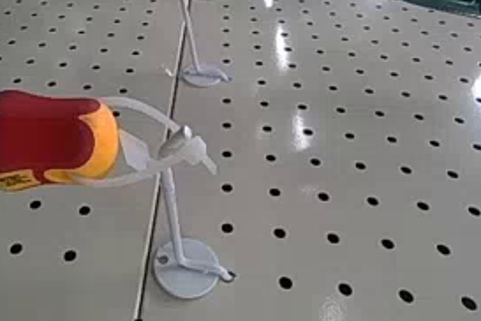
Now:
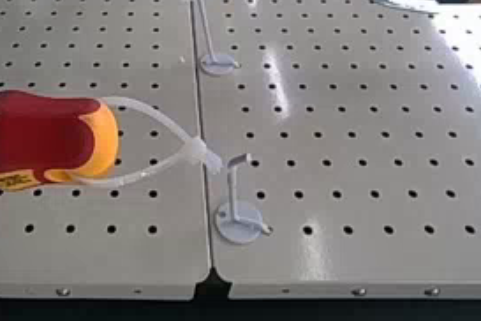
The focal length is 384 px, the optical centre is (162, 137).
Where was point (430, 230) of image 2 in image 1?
[469, 304]
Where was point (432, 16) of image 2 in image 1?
[470, 50]
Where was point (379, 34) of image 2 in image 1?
[404, 62]
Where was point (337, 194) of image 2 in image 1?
[333, 238]
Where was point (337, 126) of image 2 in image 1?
[341, 154]
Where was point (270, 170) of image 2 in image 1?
[246, 198]
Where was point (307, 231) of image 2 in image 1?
[284, 284]
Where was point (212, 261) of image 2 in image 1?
[139, 312]
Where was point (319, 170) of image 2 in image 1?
[312, 204]
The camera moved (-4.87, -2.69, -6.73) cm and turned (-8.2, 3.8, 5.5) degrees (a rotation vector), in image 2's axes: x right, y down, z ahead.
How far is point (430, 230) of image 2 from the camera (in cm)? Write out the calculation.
Same point in image 1: (469, 304)
Lens distortion: small
Corrected for the turn = (469, 304) rotated by (8.2, -3.8, -5.5) degrees = (428, 210)
Shift in y = 210 - 230 = -20 px
Pixels from centre = 210 - 137 = 73 px
Depth = (focal length * move down - pixels from centre * move ahead) / shift = (384 * (-2.69) - 73 * (-6.73)) / (-20) = (-1032.96 - (-491.29)) / (-20) = -541.67 / (-20) = 27.1 cm
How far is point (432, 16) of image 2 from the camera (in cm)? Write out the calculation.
Same point in image 1: (470, 50)
Lens distortion: small
Corrected for the turn = (470, 50) rotated by (8.2, -3.8, -5.5) degrees = (432, -33)
Shift in y = -33 - 16 = -49 px
Pixels from centre = -33 - 137 = -170 px
Depth = (focal length * move down - pixels from centre * move ahead) / shift = (384 * (-2.69) - (-170) * (-6.73)) / (-49) = (-1032.96 - 1144.1) / (-49) = -2177.06 / (-49) = 44.4 cm
